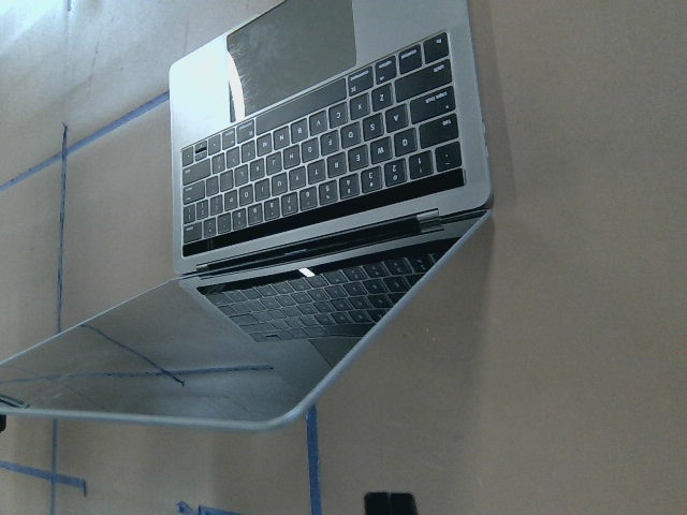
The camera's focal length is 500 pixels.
<question>Which of the point at (245, 83) or the point at (391, 487) is the shorter distance from the camera?</question>
<answer>The point at (391, 487).</answer>
<question>Does the camera see the point at (243, 293) from a shorter distance than the point at (383, 487)?</question>
<answer>No.</answer>
<question>What's nearer the camera in this picture, the point at (419, 191) or the point at (283, 100)?</question>
<answer>The point at (419, 191).</answer>
<question>How much distance separates the camera from the point at (510, 93)?</question>
<answer>297 mm.</answer>
